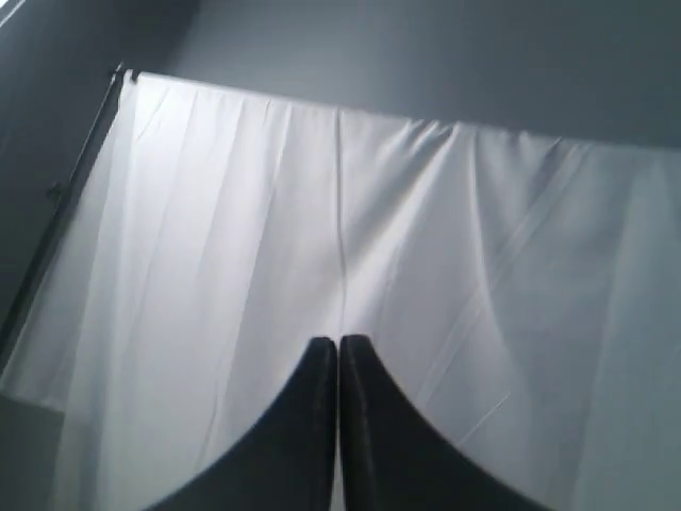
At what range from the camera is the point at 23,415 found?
1153 millimetres

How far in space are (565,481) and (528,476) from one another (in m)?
0.044

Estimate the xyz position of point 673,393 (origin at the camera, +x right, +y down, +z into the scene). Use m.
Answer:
(0.399, 0.192, 0.632)

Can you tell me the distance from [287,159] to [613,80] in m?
0.604

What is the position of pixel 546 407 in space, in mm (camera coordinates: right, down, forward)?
(269, 226, 686)

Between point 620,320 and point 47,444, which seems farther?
point 47,444

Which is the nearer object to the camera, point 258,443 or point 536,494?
point 258,443

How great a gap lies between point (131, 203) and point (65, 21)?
488mm

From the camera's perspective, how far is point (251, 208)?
0.942 metres

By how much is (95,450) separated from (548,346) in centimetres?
85.8

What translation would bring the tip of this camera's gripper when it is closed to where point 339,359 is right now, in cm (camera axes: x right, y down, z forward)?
(0.1, -0.7, -1.6)

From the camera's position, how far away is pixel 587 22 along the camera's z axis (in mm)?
1011

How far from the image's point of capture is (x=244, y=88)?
53.31 inches

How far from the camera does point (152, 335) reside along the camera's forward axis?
0.976 metres

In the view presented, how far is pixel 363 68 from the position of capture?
1206mm

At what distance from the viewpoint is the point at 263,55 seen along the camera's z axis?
135.7cm

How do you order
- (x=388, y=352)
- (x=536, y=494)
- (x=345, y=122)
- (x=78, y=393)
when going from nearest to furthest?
(x=536, y=494) → (x=388, y=352) → (x=345, y=122) → (x=78, y=393)

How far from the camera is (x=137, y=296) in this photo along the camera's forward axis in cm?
101.2

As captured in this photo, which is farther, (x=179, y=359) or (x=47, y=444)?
(x=47, y=444)

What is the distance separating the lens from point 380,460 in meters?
0.069

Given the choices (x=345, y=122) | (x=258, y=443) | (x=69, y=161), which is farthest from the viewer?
(x=69, y=161)

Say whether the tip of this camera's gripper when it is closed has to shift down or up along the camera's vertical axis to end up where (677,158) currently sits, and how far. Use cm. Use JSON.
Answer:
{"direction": "up", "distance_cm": 12.9}

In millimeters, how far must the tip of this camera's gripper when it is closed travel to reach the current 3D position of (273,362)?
770

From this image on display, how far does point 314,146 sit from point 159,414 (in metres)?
0.547

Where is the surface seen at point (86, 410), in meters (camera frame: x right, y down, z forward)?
(-0.498, 0.350, 1.045)

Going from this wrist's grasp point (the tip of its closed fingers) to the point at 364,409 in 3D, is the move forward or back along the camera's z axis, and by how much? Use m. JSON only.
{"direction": "back", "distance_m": 0.036}

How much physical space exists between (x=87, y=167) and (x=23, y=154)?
129mm
